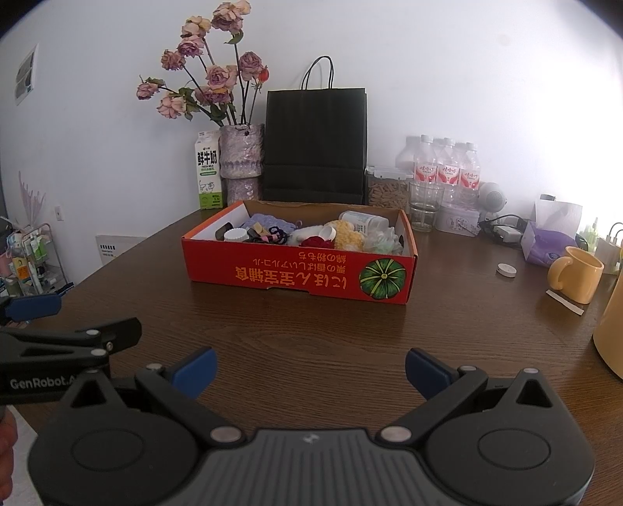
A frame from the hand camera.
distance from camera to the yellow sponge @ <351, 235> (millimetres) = 436
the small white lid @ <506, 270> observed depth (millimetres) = 450
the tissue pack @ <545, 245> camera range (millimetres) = 474
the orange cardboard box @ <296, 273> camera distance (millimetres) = 379
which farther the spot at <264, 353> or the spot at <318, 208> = spot at <318, 208>
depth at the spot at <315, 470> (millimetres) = 44
